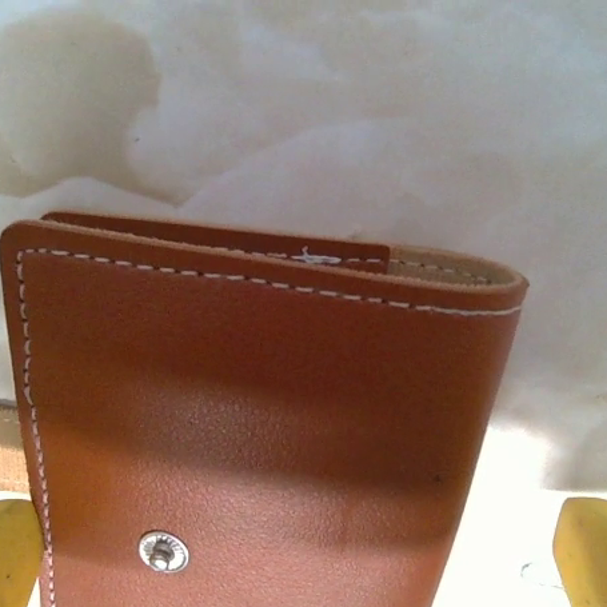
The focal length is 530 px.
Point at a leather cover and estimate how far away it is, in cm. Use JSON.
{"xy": [272, 399], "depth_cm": 7.6}
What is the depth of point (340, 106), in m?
0.08
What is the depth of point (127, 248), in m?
0.07
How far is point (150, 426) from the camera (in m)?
0.08
